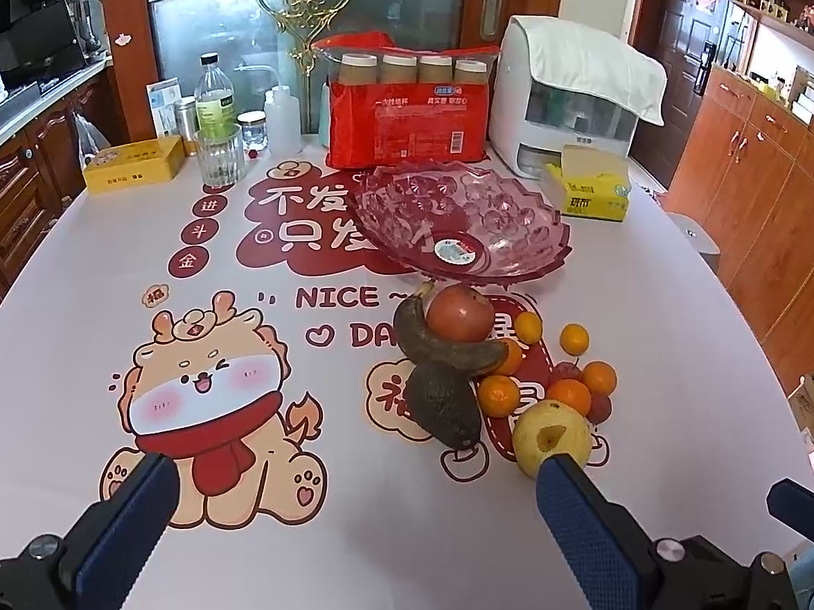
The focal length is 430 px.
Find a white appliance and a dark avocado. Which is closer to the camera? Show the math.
White appliance: pixel (588, 68), depth ~ 50.5 cm
Dark avocado: pixel (442, 403), depth ~ 34.4 cm
Compare the depths: 34.4 < 50.5
Closer to the camera: dark avocado
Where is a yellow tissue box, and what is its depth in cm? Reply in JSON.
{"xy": [130, 165], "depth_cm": 64.1}
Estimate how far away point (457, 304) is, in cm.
40.3
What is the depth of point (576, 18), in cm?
58.0
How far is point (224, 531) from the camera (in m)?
0.309
